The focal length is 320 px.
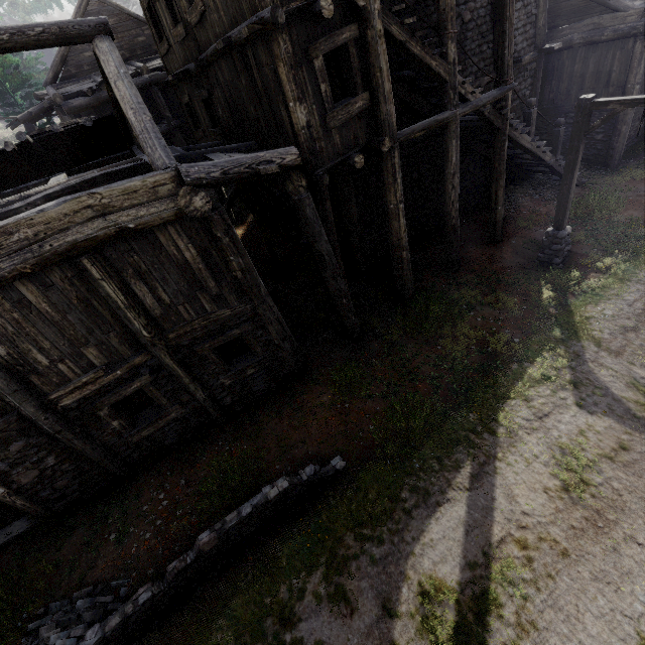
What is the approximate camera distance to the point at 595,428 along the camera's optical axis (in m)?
6.45

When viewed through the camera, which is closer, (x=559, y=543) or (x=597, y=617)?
(x=597, y=617)

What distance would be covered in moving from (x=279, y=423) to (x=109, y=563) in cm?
426

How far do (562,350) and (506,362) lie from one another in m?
1.35

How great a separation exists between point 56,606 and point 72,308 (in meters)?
5.48

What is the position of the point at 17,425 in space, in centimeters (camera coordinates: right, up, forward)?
(-589, -199, 623)

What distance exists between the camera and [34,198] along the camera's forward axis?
6.82 meters

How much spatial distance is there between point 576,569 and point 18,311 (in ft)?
32.6

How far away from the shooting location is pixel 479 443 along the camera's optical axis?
668cm

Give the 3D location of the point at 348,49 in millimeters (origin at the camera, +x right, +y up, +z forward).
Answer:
(555, 5887, 6965)

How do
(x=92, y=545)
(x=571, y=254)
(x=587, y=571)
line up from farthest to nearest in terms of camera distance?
(x=571, y=254) > (x=92, y=545) > (x=587, y=571)

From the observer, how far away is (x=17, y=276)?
17.5 ft

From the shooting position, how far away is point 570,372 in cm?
751

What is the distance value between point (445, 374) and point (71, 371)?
8446 mm

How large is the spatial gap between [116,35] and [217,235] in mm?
20102

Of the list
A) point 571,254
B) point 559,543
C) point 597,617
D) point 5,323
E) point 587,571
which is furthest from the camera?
point 571,254

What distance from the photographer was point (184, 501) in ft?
23.3

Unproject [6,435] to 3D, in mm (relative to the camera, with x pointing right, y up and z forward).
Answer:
(-6085, -2184, 6211)

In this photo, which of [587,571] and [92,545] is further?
[92,545]

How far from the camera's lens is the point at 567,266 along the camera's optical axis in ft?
35.0

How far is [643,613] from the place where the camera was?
14.4ft

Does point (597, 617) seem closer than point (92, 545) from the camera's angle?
Yes

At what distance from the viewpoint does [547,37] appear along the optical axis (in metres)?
14.6
